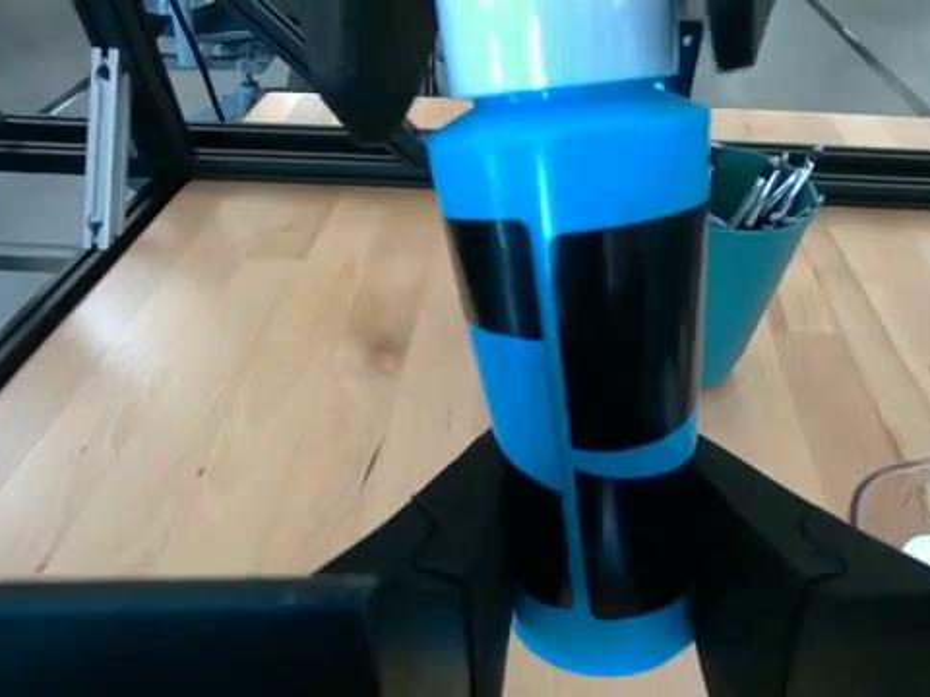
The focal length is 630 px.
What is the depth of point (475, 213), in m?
0.070
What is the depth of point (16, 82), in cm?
270.5
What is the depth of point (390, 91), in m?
0.075
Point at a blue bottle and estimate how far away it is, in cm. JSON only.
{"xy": [568, 163], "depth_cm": 6.5}
